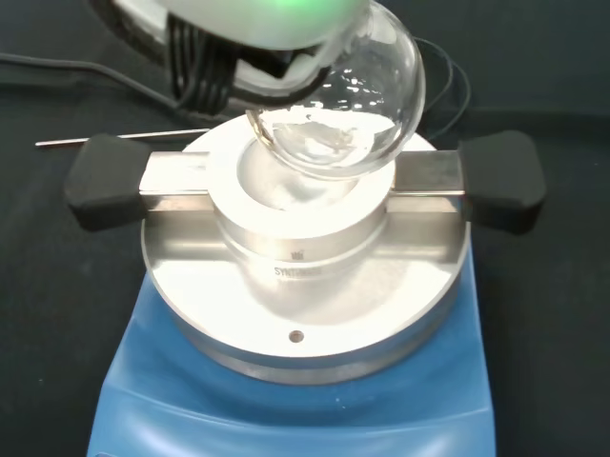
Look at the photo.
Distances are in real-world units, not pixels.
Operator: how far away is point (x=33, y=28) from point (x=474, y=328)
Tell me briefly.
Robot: Roughly 46.5 centimeters.
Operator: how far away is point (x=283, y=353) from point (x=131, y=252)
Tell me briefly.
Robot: Roughly 17.9 centimeters.
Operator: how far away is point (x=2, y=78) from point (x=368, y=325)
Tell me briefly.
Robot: Roughly 40.4 centimeters.
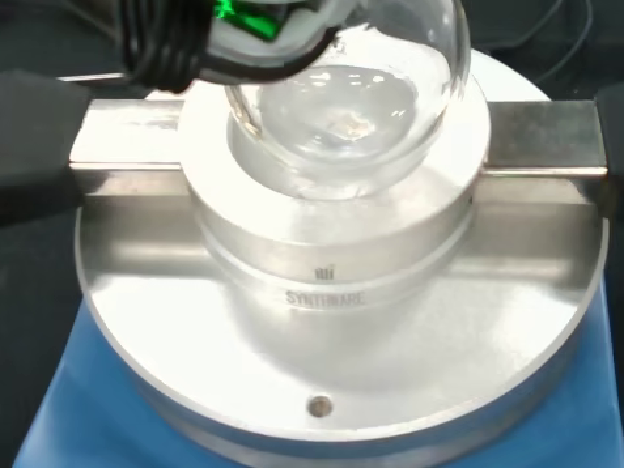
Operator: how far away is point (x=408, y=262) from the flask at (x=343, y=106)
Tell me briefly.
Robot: Roughly 4.5 centimeters.
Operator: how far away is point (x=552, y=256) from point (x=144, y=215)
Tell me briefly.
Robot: Roughly 10.7 centimeters.
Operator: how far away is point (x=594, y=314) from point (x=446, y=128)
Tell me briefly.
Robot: Roughly 7.7 centimeters.
